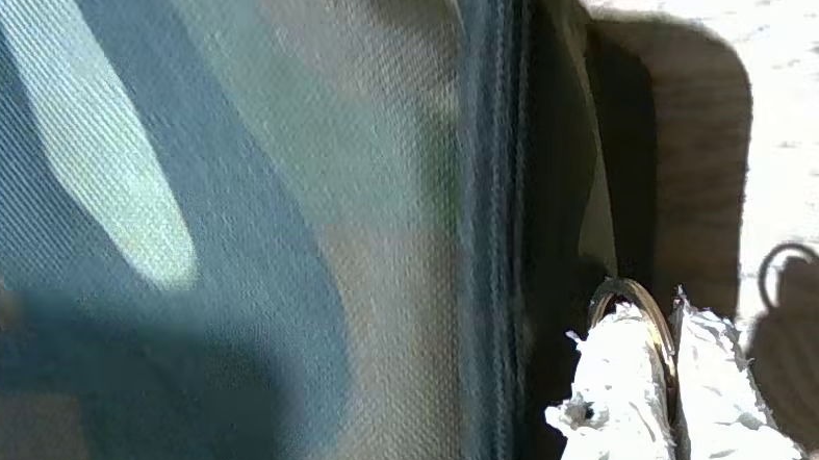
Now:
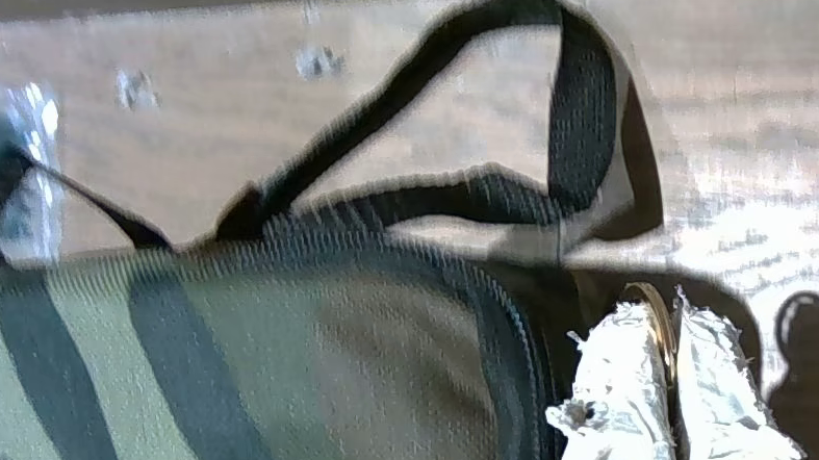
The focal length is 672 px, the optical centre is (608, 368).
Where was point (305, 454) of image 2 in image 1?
[229, 40]
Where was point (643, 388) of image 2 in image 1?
on the gripper
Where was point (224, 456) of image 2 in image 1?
[135, 50]
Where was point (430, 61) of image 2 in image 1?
out of view
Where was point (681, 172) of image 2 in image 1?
out of view
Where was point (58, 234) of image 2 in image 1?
out of view
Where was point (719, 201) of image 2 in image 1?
out of view
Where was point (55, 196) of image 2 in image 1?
out of view
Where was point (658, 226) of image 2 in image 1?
out of view
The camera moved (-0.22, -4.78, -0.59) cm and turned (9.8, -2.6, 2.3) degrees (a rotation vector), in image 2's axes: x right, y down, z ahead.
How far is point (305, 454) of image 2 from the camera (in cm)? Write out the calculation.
Same point in image 1: (229, 40)
Lens distortion: small
Without the rotation = (229, 40) rotated by (-9.8, 2.6, -2.3) degrees = (280, 191)
Disparity in y = 191 - 454 = -263 px
Pixels from centre = 191 - 368 = -177 px
Depth = (focal length * move down - pixels from centre * move ahead) / disparity = (672 * (-4.78) - (-177) * (-0.59)) / (-263) = (-3212.16 - 104.43) / (-263) = -3316.59 / (-263) = 12.6 cm
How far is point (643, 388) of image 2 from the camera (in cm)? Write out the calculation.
Same point in image 1: it moves with the camera, so can't triangulate
Depth by eye ≈ 9.3 cm
